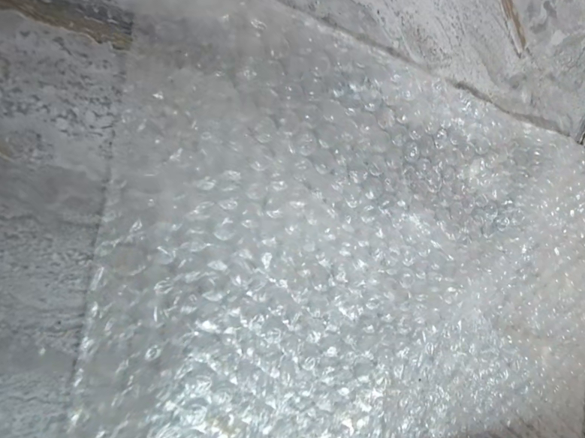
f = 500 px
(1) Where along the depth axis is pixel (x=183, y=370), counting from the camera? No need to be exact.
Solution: 8 inches.
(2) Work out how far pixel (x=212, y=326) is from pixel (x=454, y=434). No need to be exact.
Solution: 6 inches.
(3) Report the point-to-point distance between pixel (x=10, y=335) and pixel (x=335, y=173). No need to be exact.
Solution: 5 inches.
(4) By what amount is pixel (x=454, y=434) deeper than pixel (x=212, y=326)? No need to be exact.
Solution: 2 inches.
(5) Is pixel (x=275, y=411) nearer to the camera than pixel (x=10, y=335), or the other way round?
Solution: Pixel (x=10, y=335).
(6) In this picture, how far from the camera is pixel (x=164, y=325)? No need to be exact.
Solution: 8 inches.
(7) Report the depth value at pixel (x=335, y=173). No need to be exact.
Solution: 9 inches.
